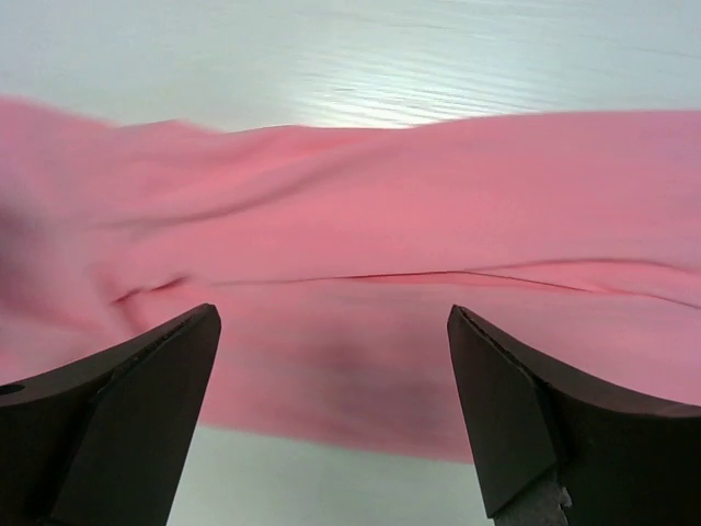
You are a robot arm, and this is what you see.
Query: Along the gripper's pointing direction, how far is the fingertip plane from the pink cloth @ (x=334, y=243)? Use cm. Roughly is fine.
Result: ~10 centimeters
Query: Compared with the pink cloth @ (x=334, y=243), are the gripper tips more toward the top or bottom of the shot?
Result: bottom
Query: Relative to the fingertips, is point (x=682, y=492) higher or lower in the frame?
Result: lower
